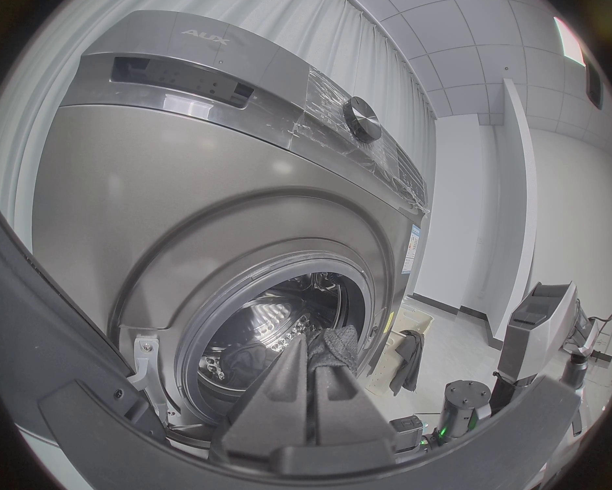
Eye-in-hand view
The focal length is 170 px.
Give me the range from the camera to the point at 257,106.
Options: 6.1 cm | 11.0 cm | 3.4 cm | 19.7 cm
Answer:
11.0 cm
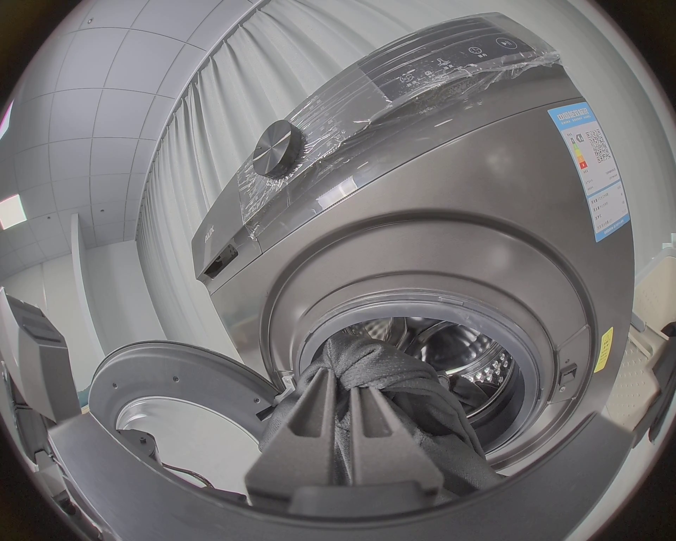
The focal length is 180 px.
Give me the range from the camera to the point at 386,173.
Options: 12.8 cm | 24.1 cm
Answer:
12.8 cm
